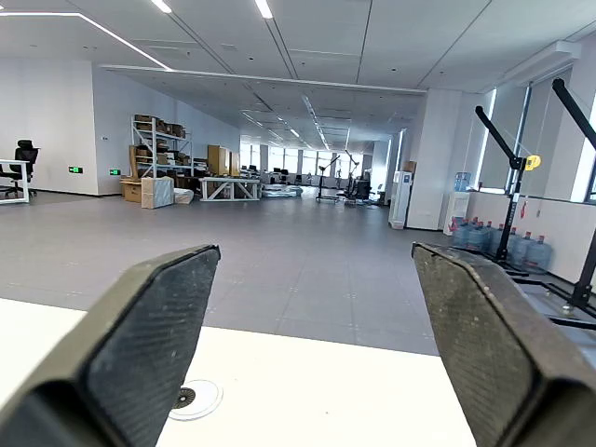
I want the one farther from the camera, the spot at pixel (128, 355) or the spot at pixel (351, 427).

The spot at pixel (351, 427) is more distant.

Work out how far the spot at pixel (143, 357) is from the camera's viewpoint. Use cm.

Approximately 6.5 cm.

Checking: how far is the spot at pixel (289, 351) from my camera right now in cm?

Around 39.9 cm.

What distance separates the spot at pixel (289, 351) from the spot at pixel (128, 355) in cm?

They're about 36.5 cm apart.

Please report the distance between the lens and the spot at pixel (346, 355). Use cm.

Its depth is about 40.5 cm.

Does the spot at pixel (197, 408) lie beyond 17 cm of the camera? Write 1 for yes and 0 for no.

1

How far from the camera would you say the spot at pixel (262, 421) is in cm?

Around 28.9 cm.

